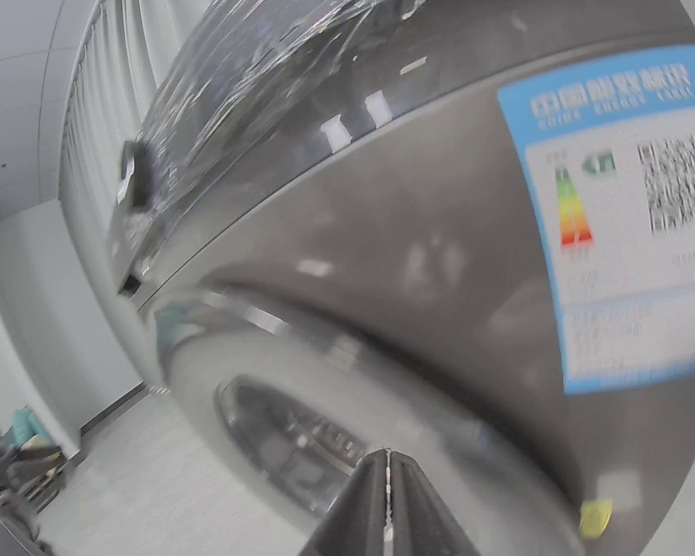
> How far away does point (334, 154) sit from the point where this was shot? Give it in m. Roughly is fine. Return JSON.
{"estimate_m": 0.10}
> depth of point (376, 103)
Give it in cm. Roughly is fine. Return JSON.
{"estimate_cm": 8}
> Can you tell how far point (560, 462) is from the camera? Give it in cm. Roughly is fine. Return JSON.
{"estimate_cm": 10}
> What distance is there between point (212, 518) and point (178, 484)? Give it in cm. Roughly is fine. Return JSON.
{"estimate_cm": 43}
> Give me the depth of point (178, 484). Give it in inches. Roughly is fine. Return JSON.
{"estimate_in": 41}
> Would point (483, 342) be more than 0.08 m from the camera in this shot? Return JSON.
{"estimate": true}
